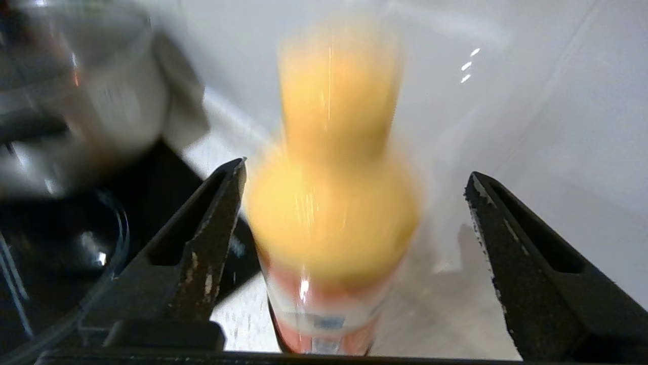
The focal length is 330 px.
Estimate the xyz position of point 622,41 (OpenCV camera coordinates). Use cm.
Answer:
(11.3, -5.5, 12.5)

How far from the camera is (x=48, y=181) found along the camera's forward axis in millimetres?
314

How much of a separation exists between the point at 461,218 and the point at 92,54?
40.2 cm

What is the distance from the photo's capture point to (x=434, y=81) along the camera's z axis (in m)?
0.196

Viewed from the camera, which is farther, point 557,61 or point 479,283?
point 479,283

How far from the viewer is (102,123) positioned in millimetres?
306

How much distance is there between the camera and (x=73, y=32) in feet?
1.178

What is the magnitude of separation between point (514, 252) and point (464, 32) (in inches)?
4.86

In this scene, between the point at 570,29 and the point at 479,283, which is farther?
the point at 479,283

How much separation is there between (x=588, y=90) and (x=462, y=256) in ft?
0.491

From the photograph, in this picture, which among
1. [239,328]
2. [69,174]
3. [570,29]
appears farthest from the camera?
[69,174]

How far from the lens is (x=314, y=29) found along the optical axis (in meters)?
0.239

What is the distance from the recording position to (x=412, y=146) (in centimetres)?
24.1

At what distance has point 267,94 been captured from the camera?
1.047ft

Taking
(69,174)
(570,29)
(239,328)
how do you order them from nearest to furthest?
(570,29)
(239,328)
(69,174)

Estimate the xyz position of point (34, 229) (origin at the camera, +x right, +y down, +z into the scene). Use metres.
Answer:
(-0.271, 0.041, 0.303)

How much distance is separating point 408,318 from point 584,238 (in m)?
0.127

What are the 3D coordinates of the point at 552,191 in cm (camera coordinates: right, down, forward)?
(12.6, 0.4, 18.3)

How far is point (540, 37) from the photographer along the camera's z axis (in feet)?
0.470

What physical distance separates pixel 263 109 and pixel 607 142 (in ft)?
0.910

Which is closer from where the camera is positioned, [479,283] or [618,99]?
[618,99]

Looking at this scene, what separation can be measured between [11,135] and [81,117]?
76 millimetres

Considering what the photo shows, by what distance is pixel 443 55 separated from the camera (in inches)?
7.17
